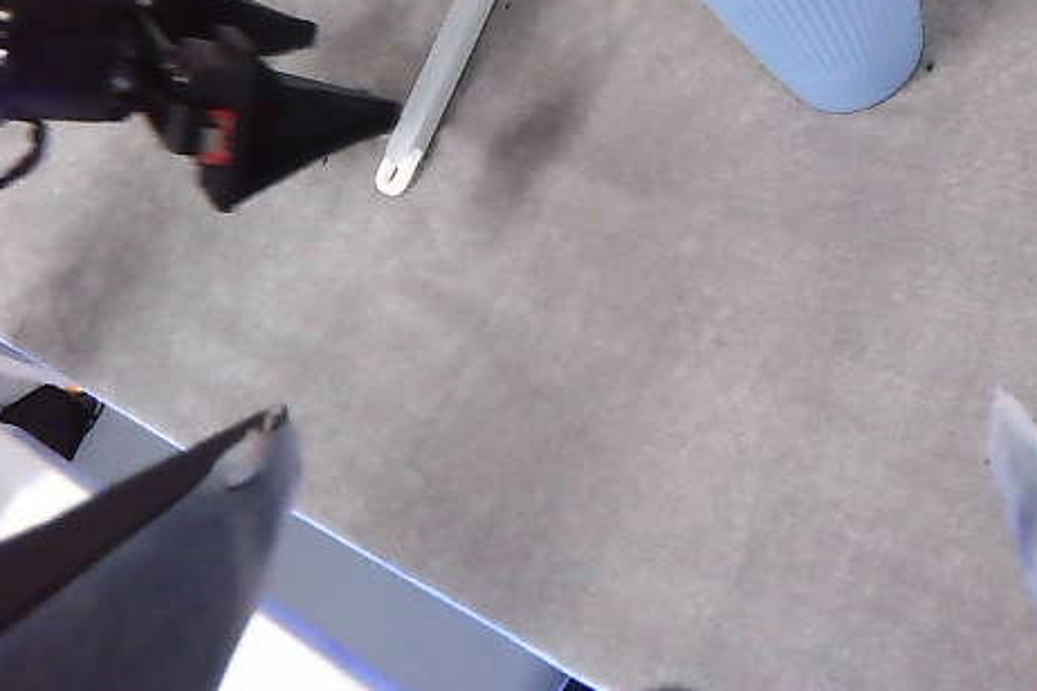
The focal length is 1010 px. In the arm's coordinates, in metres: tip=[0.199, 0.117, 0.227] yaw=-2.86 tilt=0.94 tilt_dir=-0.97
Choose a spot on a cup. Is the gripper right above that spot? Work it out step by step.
Cup: pixel (842, 7)
Spot straight below the gripper: (928, 642)
Error right in the image ≈ 0.010 m (measured in the arm's xy plane; from this camera angle, the point appears left of the landing spot)
Error up in the image ≈ 0.177 m
Image right, in the arm's axes = (cos(yaw), sin(yaw)) = (cos(-2.86), sin(-2.86)) = (-0.961, -0.278)
Image up, in the arm's axes = (-sin(yaw), cos(yaw)) = (0.278, -0.961)
Move = error right * image right + error up * image up = 0.010 * (-0.961, -0.278) + 0.177 * (0.278, -0.961) = (0.040, -0.173) m
Goal = tip + move = (0.199, 0.117) + (0.040, -0.173) = (0.239, -0.056) m
Distance to move = sqrt(0.040^2 + (-0.173)^2) = 0.178 m
Lined up (within 0.02 m)? 0.178 >= 0.02, so no
